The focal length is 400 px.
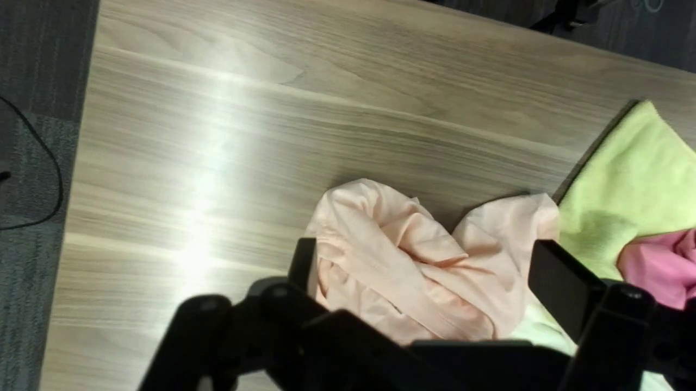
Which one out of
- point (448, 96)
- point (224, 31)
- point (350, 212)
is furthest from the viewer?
point (448, 96)

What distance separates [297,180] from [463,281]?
7.12 inches

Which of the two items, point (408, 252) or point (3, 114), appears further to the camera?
point (3, 114)

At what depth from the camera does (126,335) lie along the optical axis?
1.232ft

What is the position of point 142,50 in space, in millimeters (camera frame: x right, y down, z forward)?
(-186, -133, 358)

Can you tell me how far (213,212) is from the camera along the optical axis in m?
0.377

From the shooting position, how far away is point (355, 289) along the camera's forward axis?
346mm

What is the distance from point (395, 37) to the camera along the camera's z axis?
0.384m

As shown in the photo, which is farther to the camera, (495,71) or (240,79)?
(495,71)

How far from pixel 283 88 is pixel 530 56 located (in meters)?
0.250

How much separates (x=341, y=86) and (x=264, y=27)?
0.088 meters

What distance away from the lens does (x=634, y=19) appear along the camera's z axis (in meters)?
1.220

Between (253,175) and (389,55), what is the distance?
0.573 ft

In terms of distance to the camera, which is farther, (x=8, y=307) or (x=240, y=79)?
(x=8, y=307)

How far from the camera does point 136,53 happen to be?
0.357 metres

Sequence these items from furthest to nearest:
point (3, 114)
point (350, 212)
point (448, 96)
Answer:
1. point (3, 114)
2. point (448, 96)
3. point (350, 212)

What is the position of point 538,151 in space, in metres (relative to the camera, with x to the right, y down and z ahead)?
(0.195, -0.048, 0.412)

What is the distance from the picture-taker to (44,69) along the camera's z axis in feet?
3.448

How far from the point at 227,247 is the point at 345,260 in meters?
0.119

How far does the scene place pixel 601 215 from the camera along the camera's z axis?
0.412m

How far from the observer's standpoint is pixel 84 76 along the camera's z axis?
1.060 metres

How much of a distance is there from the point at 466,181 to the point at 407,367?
1.147 feet

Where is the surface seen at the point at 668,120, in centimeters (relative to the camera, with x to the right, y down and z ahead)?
(34.2, -8.3, 42.7)
